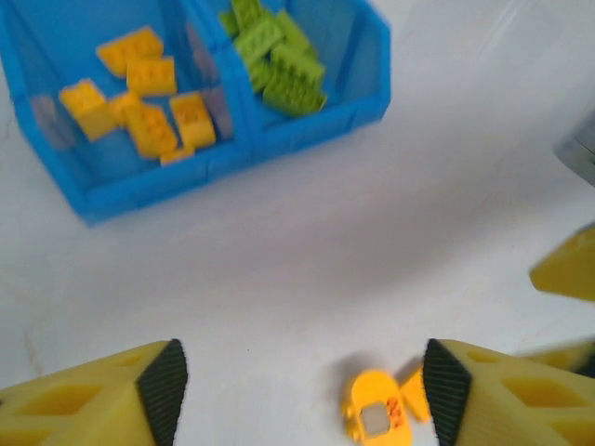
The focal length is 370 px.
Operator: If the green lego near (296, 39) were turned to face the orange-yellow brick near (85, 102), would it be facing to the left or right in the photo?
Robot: Left.
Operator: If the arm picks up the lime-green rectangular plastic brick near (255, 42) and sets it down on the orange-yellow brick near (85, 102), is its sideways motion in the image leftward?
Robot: Yes.
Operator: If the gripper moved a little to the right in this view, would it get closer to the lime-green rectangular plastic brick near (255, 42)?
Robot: No.
